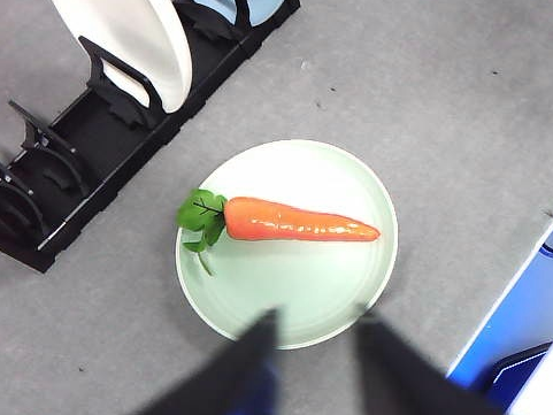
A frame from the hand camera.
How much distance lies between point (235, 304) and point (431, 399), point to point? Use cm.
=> 39.8
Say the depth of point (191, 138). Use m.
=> 0.565
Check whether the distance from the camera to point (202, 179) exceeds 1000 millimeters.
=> Nope
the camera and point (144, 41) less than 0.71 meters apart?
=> Yep
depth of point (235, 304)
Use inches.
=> 18.6
